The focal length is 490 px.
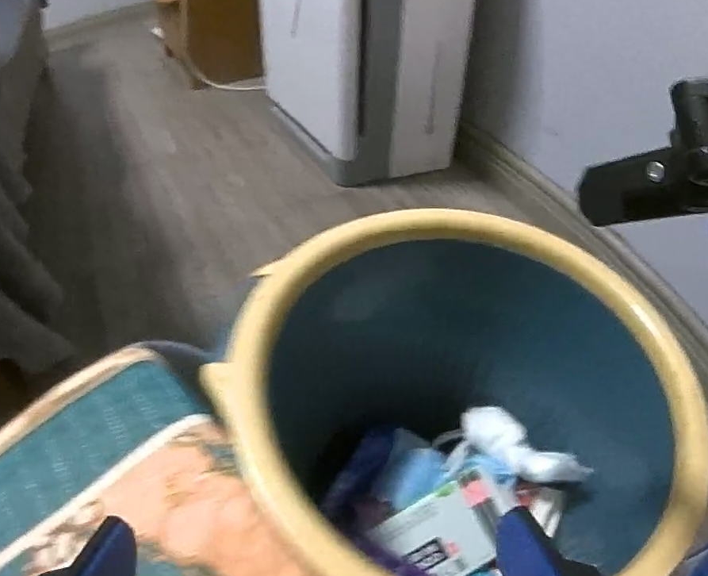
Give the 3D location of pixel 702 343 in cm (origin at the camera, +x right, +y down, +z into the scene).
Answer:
(48.3, 4.8, 54.9)

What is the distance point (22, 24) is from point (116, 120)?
1.450ft

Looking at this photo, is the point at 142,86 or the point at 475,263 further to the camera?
the point at 142,86

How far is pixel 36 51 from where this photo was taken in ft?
3.80

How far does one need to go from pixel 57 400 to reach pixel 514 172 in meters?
0.79

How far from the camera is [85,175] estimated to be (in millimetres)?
877

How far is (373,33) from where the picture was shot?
25.97 inches

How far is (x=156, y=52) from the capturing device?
1568mm

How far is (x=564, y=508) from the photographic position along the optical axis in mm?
329

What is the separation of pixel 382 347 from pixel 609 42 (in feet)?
1.86

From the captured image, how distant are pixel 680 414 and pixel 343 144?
0.67 meters

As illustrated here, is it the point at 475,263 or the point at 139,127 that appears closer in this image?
the point at 475,263

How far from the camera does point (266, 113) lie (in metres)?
1.07

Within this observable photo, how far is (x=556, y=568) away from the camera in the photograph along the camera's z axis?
76mm

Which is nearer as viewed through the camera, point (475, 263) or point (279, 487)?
point (279, 487)

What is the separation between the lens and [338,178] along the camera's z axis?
0.83m

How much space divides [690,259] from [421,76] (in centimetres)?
49.0

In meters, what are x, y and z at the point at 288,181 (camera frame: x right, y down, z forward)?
(-0.111, -0.191, 0.846)

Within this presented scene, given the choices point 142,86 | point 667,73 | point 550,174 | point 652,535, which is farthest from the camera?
point 142,86

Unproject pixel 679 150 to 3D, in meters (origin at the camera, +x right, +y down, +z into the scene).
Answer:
(0.068, -0.033, 0.084)

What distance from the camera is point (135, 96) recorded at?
120.9 centimetres

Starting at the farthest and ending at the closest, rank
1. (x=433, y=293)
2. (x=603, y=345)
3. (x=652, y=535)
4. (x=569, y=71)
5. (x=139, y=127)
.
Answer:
(x=139, y=127) > (x=569, y=71) > (x=433, y=293) > (x=603, y=345) > (x=652, y=535)

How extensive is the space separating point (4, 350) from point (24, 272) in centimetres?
8.6
